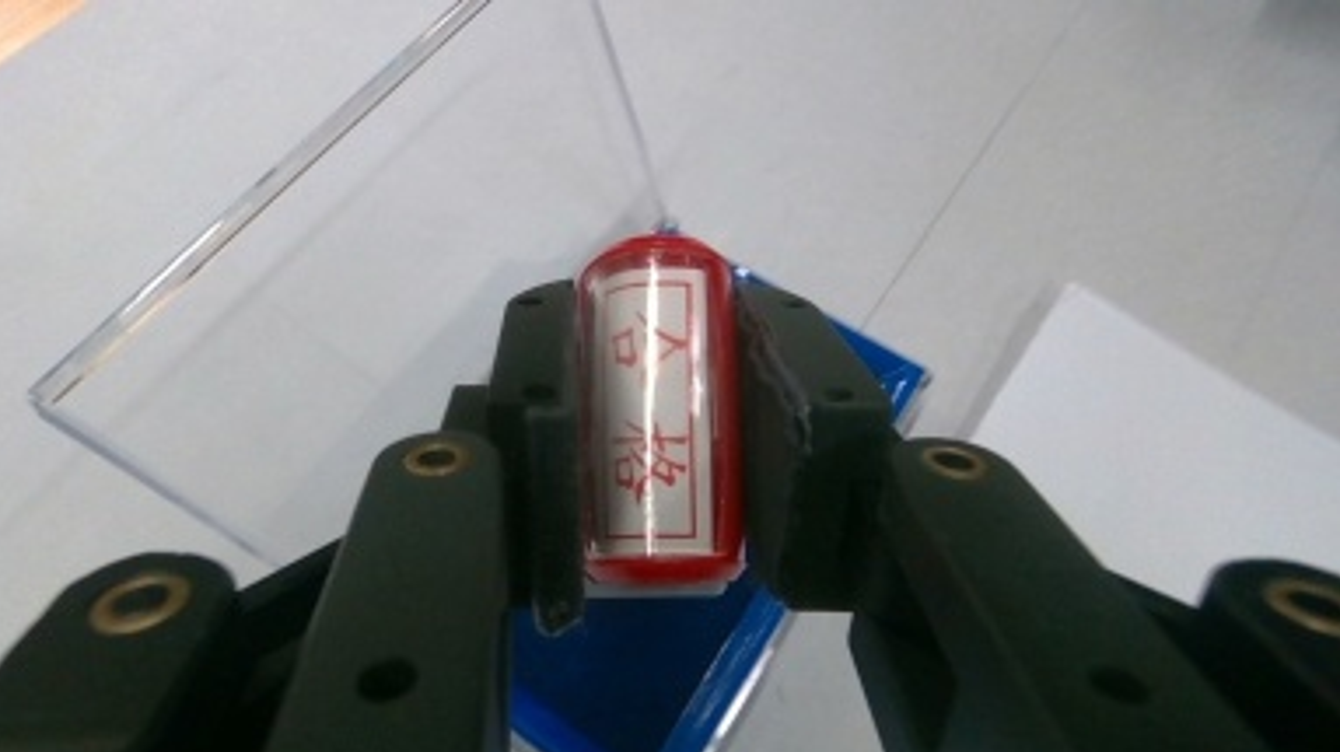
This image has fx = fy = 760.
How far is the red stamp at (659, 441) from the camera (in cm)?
10.7
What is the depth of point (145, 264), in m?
0.23
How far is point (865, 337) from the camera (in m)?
0.20
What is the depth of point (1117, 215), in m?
0.24
